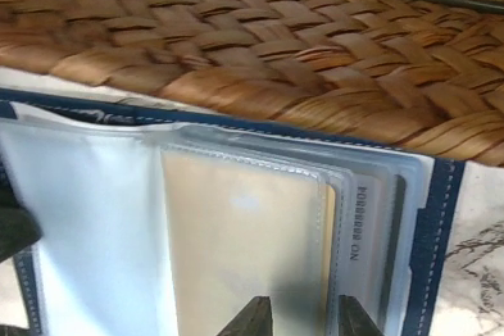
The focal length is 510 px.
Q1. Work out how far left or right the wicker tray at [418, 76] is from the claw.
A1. 0.9in to the right

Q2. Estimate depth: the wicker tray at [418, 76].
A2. 3.4in

